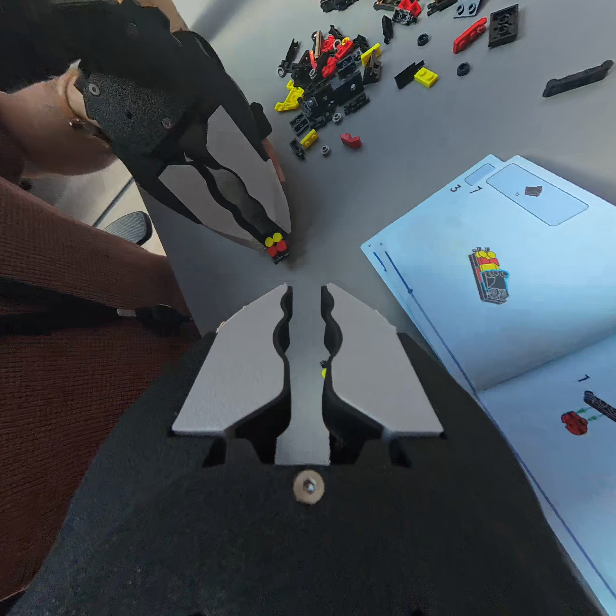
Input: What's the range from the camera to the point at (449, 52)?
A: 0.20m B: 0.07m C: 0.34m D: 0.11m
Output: A
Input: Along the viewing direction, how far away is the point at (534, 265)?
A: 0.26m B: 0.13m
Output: B
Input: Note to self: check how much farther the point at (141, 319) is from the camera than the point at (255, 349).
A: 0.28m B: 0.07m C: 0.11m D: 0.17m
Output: D
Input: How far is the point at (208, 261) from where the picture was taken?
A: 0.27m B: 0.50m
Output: A
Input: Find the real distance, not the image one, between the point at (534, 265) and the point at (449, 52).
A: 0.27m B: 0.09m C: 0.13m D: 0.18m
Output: D
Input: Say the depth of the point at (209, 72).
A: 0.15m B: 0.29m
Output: A
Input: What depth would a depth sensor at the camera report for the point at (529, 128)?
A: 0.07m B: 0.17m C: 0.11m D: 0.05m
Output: B
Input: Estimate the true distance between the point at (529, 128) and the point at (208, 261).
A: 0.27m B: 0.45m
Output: A
